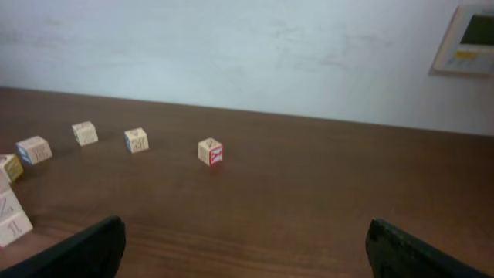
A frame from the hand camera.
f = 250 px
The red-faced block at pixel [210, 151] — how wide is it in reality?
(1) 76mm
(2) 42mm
(2)
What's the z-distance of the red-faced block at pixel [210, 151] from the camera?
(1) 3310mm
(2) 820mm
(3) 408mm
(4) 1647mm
(3)
